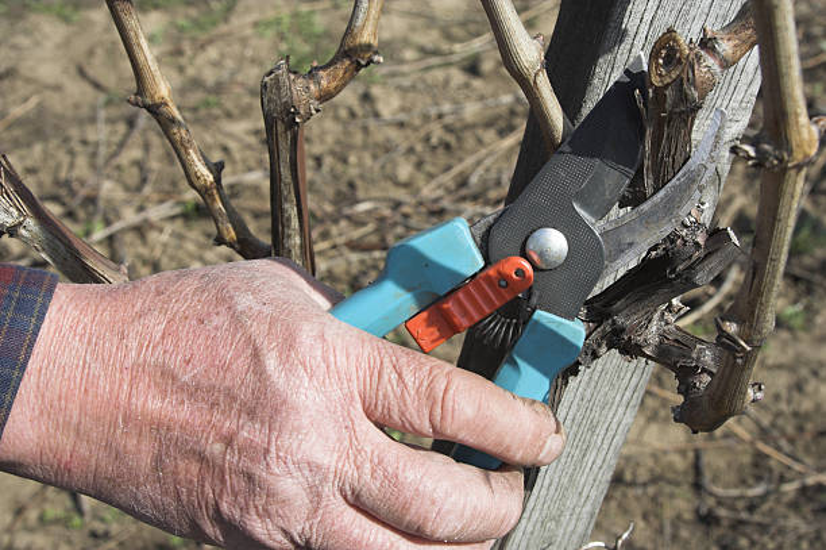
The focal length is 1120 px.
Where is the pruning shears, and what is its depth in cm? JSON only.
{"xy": [539, 250], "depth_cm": 36.2}
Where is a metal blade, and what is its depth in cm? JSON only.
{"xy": [578, 196], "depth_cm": 35.8}
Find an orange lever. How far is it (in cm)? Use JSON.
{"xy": [470, 303], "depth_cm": 36.4}
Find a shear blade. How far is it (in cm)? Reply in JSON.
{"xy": [664, 203], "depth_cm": 34.6}
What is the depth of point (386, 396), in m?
0.343
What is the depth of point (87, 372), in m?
0.353
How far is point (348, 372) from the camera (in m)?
0.343
